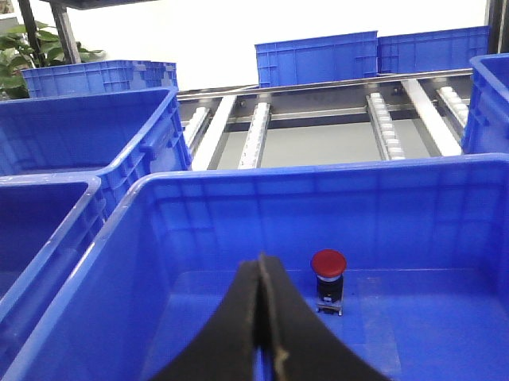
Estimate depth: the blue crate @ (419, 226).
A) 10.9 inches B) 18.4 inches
B) 18.4 inches
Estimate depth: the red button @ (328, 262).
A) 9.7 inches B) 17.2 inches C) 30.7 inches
B) 17.2 inches
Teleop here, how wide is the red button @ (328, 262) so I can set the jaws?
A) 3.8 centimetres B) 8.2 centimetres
A) 3.8 centimetres
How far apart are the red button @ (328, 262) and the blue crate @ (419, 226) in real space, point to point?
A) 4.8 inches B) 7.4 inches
A) 4.8 inches
